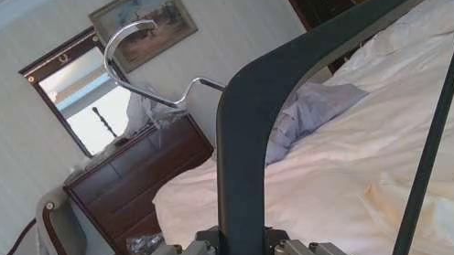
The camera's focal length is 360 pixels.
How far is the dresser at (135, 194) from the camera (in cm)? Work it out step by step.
Real size ~ 113.2 cm
Opposite edges: (95, 227), (206, 138)
Apparent size = sqrt((206 - 95)**2 + (227 - 138)**2) = 142 px
Depth = focal length * real size / apparent size = 360 * 113.2 / 142 = 287.0 cm
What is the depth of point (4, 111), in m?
3.076
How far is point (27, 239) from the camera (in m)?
3.031
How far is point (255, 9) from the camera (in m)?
3.556
